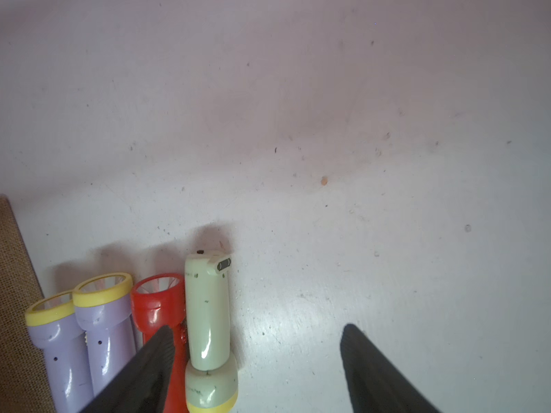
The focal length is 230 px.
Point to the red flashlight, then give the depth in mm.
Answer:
(157,303), 179 mm

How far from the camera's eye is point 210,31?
0.690 ft

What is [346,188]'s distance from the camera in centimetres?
21.4

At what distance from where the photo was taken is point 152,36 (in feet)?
0.692

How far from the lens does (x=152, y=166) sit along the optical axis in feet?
0.704

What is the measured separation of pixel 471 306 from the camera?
21.8cm

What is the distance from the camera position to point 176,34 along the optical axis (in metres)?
0.211

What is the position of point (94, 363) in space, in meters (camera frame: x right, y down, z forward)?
(-0.156, 0.126, 0.187)

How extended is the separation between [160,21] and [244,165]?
15.0 centimetres

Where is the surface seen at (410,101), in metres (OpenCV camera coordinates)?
(0.116, -0.085, 0.211)

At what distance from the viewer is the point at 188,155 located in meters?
0.214

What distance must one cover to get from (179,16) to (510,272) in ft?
1.200

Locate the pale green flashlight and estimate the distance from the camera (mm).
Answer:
(207, 315), 184 mm

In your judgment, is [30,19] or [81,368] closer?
[81,368]

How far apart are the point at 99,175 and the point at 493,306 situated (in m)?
0.380

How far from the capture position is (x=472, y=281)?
21.7 cm

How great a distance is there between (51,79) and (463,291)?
0.432 meters
